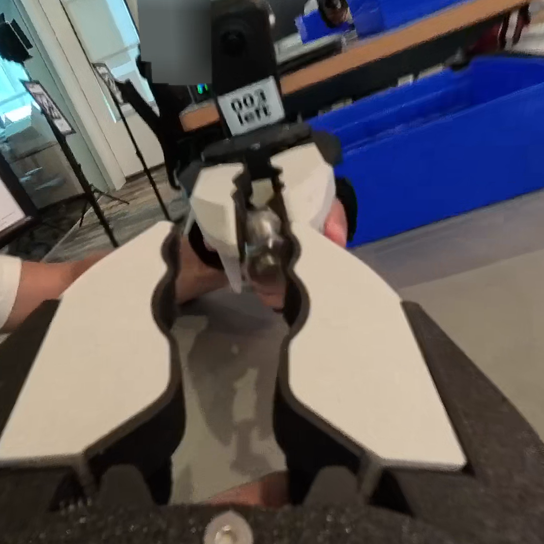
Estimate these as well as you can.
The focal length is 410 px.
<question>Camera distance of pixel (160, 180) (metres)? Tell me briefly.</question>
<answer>The depth of pixel (160, 180) is 4.640 m.</answer>
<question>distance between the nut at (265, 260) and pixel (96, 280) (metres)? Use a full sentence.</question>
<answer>The 3D distance between the nut at (265, 260) and pixel (96, 280) comes to 0.064 m.</answer>
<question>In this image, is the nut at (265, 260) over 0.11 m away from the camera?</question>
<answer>yes</answer>
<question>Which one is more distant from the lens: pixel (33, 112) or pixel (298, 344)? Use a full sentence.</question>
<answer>Of the pair pixel (33, 112) and pixel (298, 344), the one farther out is pixel (33, 112).</answer>
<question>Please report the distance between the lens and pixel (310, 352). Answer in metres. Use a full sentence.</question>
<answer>The distance between the camera and pixel (310, 352) comes out to 0.082 m.</answer>
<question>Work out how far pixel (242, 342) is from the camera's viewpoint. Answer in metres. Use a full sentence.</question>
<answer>The distance between the camera and pixel (242, 342) comes out to 0.359 m.</answer>
